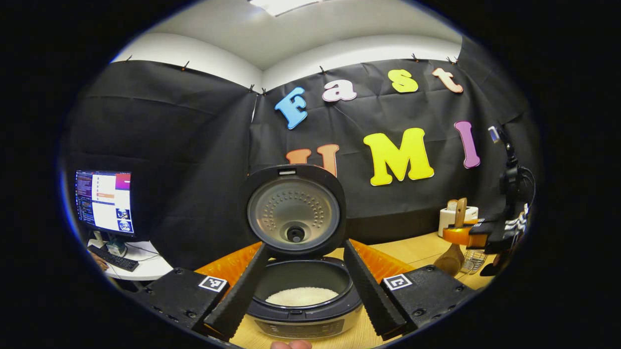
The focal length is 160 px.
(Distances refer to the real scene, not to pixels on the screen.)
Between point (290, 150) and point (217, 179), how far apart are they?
49.0cm

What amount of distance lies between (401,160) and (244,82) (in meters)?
1.81

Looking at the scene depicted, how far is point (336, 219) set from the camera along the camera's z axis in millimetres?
322

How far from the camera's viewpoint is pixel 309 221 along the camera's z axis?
12.99 inches

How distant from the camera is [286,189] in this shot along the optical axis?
303 mm

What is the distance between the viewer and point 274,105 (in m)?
1.06

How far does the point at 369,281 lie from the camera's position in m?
0.07

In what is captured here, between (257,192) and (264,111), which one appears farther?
(264,111)

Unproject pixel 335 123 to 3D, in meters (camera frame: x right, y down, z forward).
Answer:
(0.141, -0.329, 0.855)

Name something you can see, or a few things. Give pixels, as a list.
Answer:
- rice cooker (302, 315)
- spoon (453, 253)
- wire chopstick holder (472, 260)
- monitor (103, 201)

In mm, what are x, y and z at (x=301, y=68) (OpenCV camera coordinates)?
(-89, -1322, 1382)

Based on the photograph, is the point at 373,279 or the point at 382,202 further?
the point at 382,202

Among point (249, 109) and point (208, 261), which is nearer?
point (208, 261)

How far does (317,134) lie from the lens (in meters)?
0.90

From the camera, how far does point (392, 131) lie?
2.273ft

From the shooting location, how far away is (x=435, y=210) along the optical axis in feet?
1.92

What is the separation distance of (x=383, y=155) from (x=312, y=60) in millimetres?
1523

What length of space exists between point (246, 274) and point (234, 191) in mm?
897
